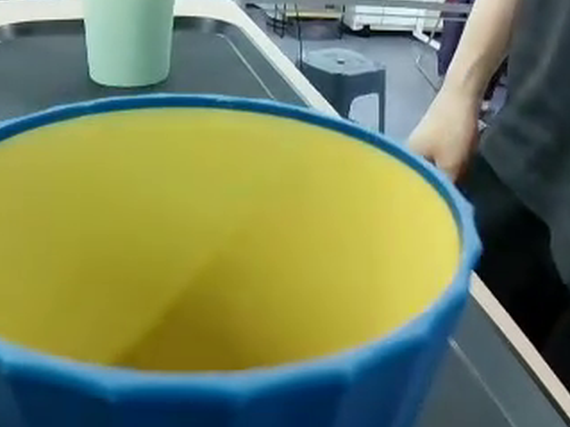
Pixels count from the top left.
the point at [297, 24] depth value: 345.6 centimetres
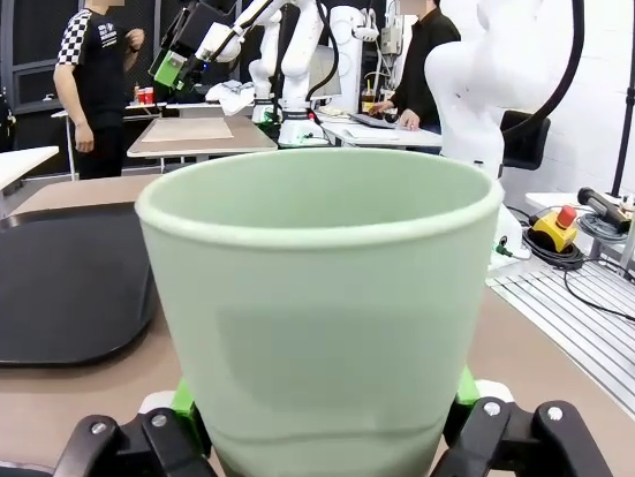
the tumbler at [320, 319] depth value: 6.8 centimetres
